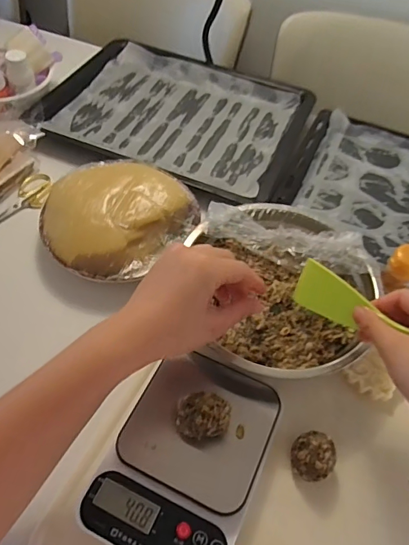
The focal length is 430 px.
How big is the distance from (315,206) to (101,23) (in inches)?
27.27

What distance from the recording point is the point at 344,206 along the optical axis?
61.5cm

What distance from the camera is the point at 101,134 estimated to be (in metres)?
0.670

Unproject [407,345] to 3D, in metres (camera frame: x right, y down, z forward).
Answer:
(0.153, 0.055, 0.327)

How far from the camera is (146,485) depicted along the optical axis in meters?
0.374

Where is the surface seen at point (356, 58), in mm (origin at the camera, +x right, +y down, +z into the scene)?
(288, -405, 820)

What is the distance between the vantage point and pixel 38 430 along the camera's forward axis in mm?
302

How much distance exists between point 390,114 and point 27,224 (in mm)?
697

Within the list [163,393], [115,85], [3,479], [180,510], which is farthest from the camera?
[115,85]

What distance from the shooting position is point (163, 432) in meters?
0.390

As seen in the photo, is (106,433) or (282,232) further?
(282,232)

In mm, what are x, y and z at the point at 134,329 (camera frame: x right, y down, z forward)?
(-52, 42, 322)

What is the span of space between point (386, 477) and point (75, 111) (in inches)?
25.85

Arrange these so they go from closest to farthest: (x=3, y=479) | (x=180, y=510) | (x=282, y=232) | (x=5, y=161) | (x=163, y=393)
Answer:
(x=3, y=479), (x=180, y=510), (x=163, y=393), (x=282, y=232), (x=5, y=161)

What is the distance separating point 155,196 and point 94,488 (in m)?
0.319

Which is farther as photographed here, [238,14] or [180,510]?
[238,14]

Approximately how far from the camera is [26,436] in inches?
11.73

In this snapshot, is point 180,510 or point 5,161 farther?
point 5,161

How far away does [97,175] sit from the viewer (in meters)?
0.529

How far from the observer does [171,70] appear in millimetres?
775

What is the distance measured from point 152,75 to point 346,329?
1.900 feet

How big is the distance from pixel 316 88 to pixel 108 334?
0.737 metres

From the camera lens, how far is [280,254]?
50.6cm
